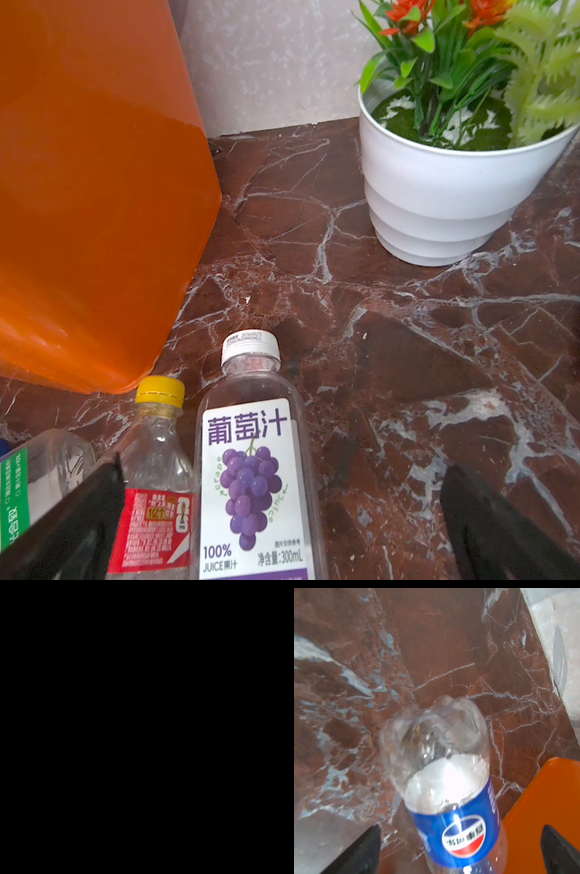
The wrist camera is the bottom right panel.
In 3D, how far are the fingertips from the blue label @ (455, 836)? [mm] Just the number.
11

